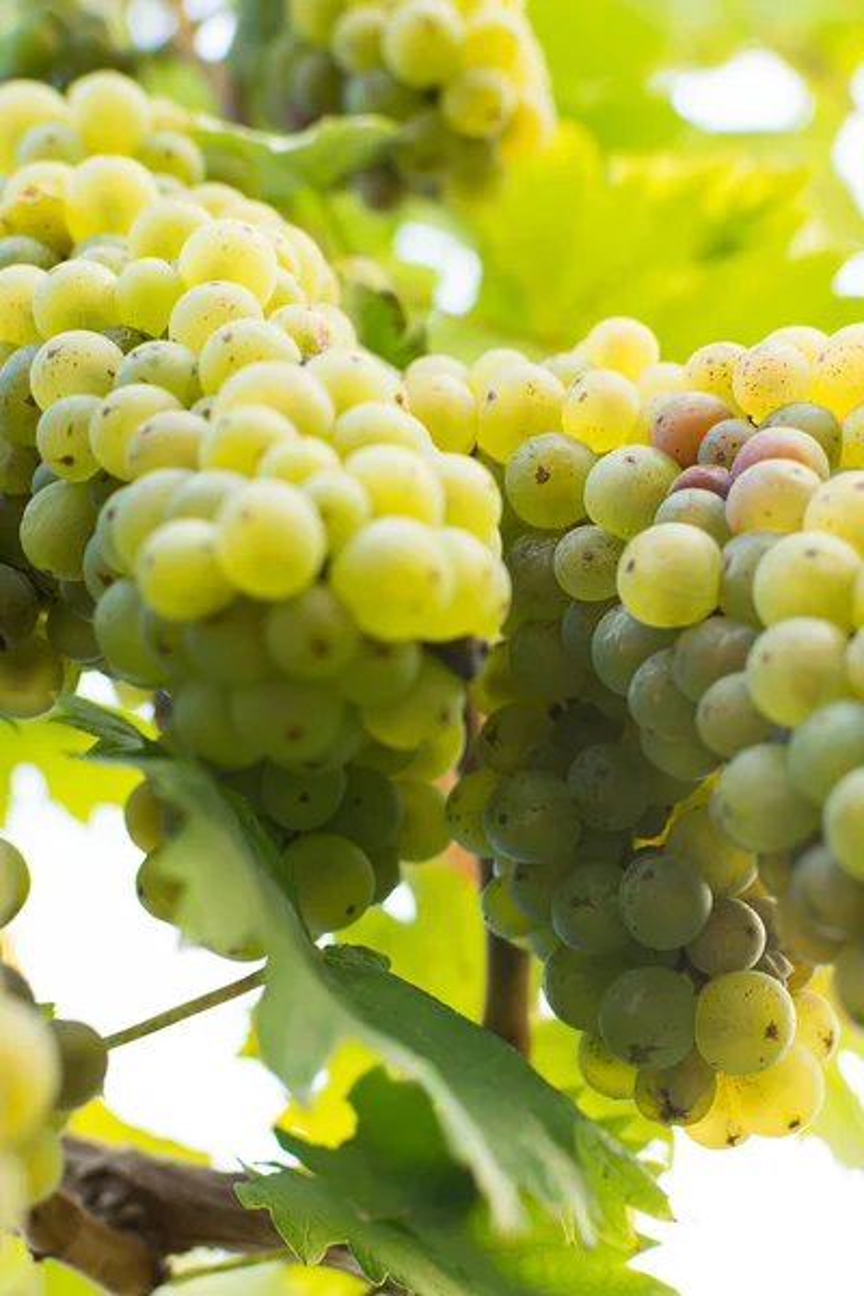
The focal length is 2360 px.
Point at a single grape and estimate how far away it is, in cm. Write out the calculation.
Location: (744, 1022)
Edge pixels: (724, 1072), (763, 973)
Apparent size = √((763 − 724)² + (1072 − 973)²) = 106 px
Actual size ≈ 1.5 cm
Distance = focal length × actual size ÷ apparent size = 2360 × 1.5 ÷ 106 = 33.4 cm
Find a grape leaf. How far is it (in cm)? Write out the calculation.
Location: (366, 1009)
Edge pixels: (76, 720), (590, 1217)
Apparent size = √((590 − 76)² + (1217 − 720)²) = 715 px
Actual size ≈ 8.9 cm
Distance = focal length × actual size ÷ apparent size = 2360 × 8.9 ÷ 715 = 29.4 cm
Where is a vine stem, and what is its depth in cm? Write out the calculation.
Location: (186, 1011)
Edge pixels: (106, 1046), (262, 977)
Apparent size = √((262 − 106)² + (1046 − 977)²) = 171 px
Actual size ≈ 2.4 cm
Distance = focal length × actual size ÷ apparent size = 2360 × 2.4 ÷ 171 = 33.1 cm
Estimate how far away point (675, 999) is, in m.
0.333
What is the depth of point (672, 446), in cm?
33.5
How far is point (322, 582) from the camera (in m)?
0.290
